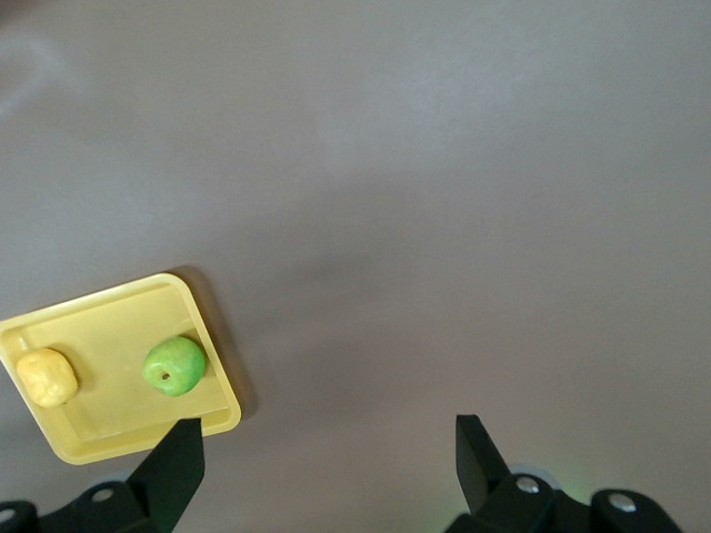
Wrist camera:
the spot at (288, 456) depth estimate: 70 centimetres
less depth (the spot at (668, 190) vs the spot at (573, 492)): the spot at (668, 190)
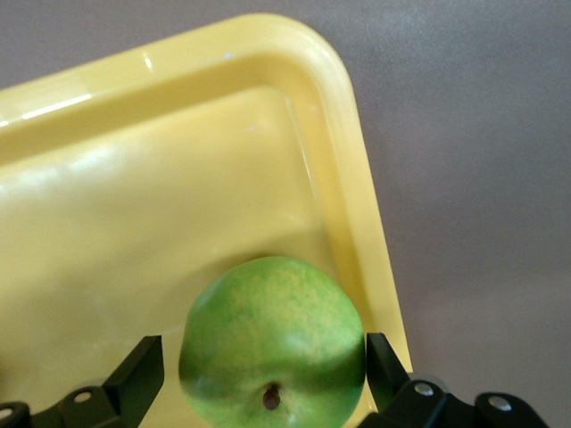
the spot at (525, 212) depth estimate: 19 centimetres
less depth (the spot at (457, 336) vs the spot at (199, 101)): the spot at (199, 101)
